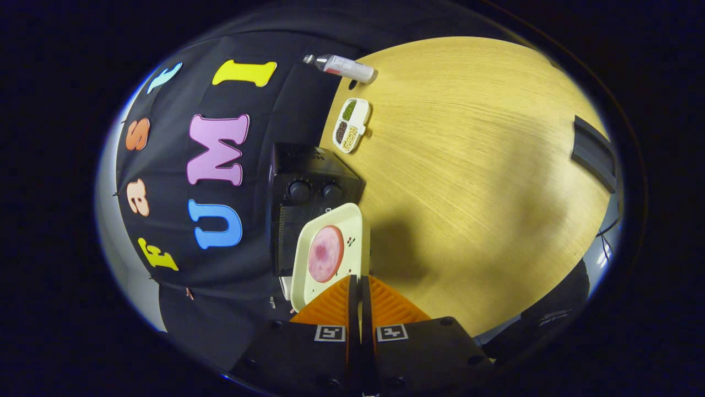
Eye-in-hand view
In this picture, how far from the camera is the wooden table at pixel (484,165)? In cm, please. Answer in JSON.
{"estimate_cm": 17.4}
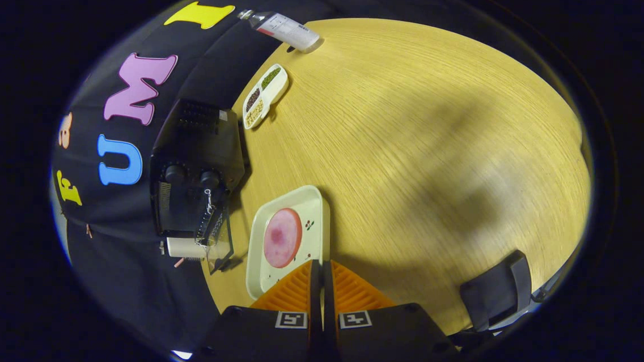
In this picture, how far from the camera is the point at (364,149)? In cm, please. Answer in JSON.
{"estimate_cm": 18.3}
